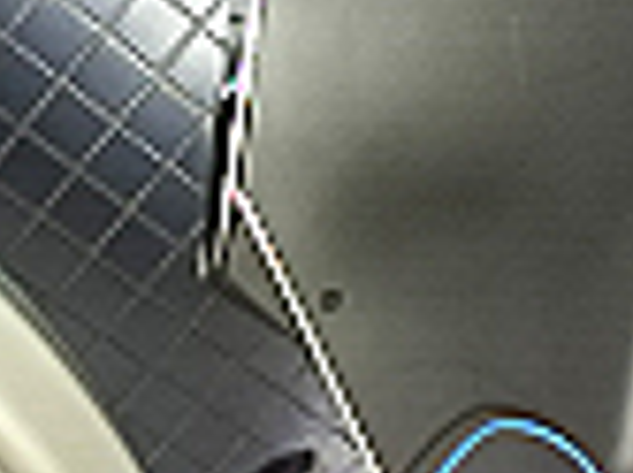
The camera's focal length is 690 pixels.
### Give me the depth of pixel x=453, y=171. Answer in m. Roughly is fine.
around 0.29 metres

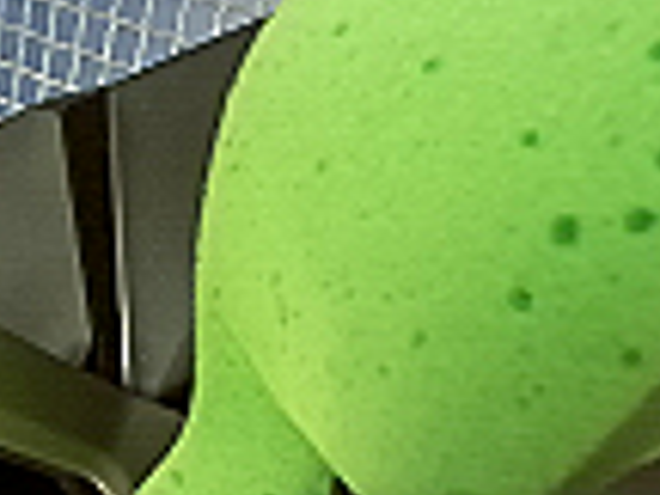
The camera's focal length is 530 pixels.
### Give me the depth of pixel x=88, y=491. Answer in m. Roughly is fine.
around 0.19 metres

